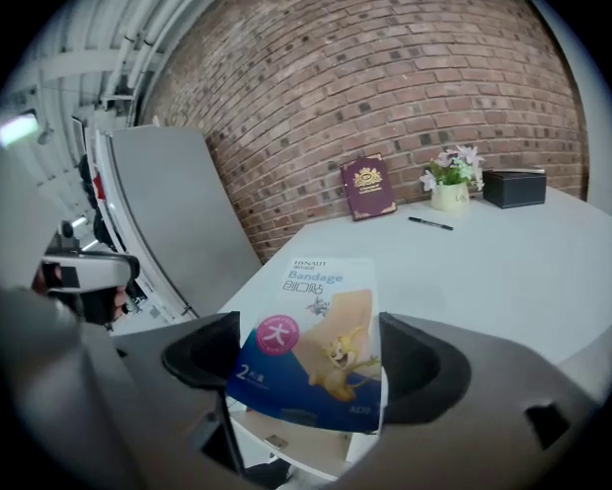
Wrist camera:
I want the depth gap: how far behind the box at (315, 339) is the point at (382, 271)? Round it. Approximately 8 inches
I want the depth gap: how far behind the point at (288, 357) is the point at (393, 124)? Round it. Approximately 13 inches
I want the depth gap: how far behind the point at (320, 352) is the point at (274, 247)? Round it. Approximately 34 inches
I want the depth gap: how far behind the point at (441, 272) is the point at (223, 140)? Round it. Approximately 19 inches
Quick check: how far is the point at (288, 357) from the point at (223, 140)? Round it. Approximately 40 inches
